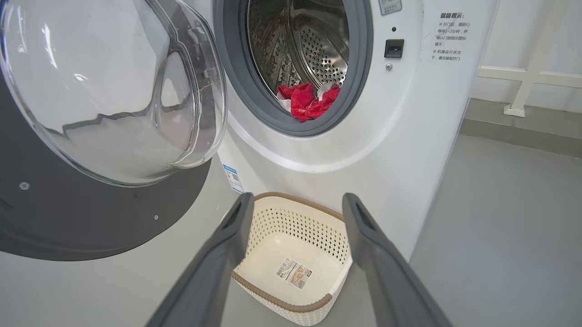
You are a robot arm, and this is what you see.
Prompt: What's the z-distance of the surface at column 411, row 107 from the camera (meters)? A rough figure will do.
Response: 0.30 m

Prompt: Along the viewing direction, how far away is the surface at column 420, row 102 (meters)? A rough figure will do.
Response: 0.29 m

Prompt: Could you estimate how far the surface at column 232, row 56 is from the camera (meters)? A rough figure will do.
Response: 0.49 m

